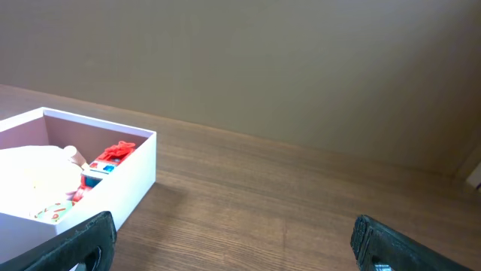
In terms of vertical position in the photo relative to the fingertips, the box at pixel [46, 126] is further up.
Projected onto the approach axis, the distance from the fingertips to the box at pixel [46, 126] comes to 11.1 inches.
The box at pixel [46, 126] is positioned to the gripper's left.
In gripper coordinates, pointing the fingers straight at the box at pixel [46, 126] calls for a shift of 12.1 inches left and 3.0 inches down.
